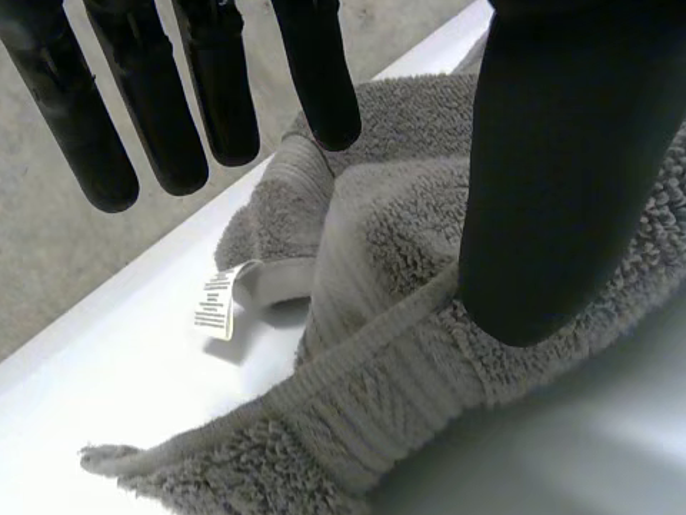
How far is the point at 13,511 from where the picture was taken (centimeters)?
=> 29.1 cm
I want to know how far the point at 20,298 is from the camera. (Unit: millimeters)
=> 606 mm
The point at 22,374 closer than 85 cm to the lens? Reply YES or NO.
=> YES
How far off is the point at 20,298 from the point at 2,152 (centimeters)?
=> 16.3 cm
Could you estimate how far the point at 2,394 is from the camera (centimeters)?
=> 49.7 cm
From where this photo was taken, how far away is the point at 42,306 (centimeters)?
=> 61.7 cm
